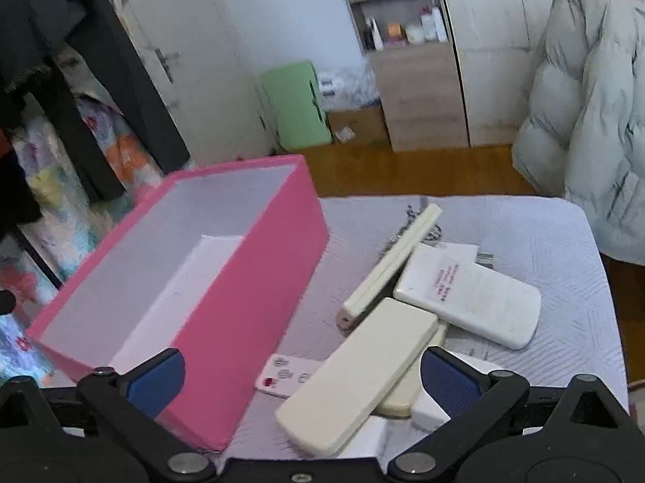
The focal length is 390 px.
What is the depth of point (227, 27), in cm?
208.3
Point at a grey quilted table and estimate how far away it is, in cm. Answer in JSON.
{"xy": [553, 238], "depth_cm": 34.0}
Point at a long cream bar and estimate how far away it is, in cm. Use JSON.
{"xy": [391, 263], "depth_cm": 31.9}
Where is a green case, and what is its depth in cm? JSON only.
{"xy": [300, 106], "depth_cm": 238.5}
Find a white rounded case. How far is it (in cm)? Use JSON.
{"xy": [471, 295], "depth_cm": 28.7}
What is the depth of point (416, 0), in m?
1.605
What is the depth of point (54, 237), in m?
0.850
